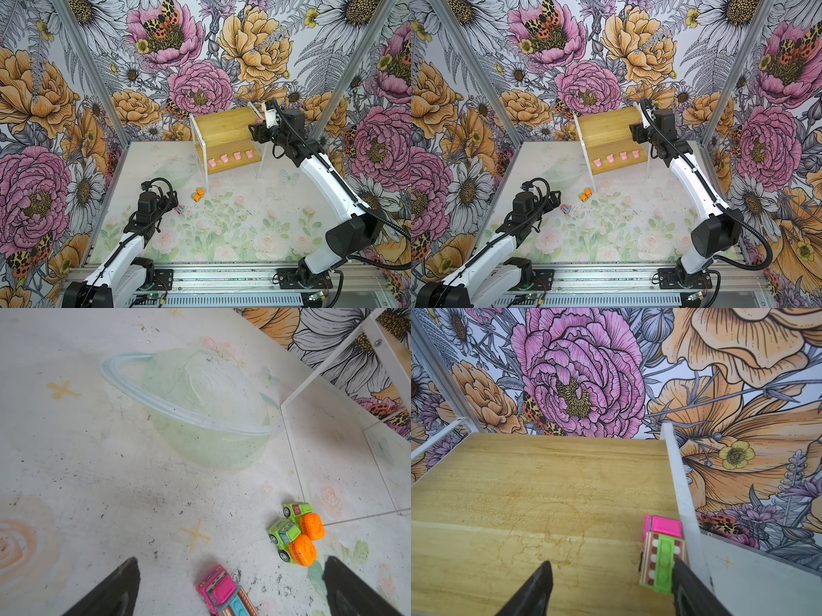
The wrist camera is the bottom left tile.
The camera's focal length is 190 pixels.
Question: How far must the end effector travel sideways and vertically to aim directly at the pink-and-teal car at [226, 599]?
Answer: 0.4 cm left; 7.7 cm down.

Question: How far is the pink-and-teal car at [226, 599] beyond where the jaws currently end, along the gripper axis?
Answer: 3.0 cm.

